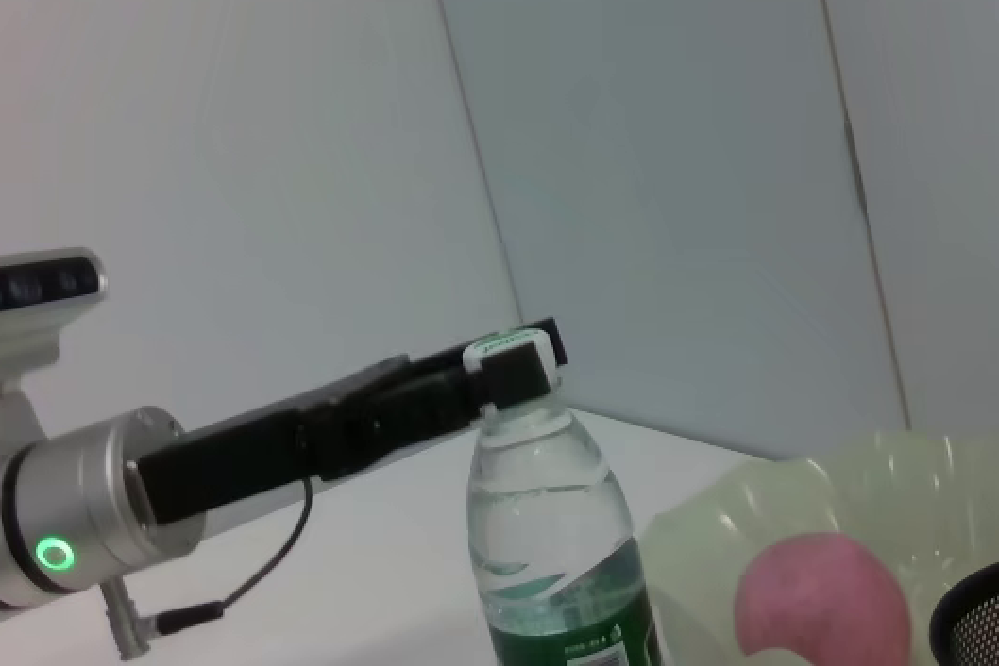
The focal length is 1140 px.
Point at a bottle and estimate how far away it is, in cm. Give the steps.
Position in the image: (552, 563)
Edges: (468, 523), (622, 491)
Span in pixels = √((622 - 468)² + (523 - 491)²) = 157 px
True span ≈ 5.6 cm
Depth = focal length · true span / span in pixels = 1140 · 5.6 / 157 = 40.7 cm
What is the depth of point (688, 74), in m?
0.68
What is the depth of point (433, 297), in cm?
91.7
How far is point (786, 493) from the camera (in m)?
0.55
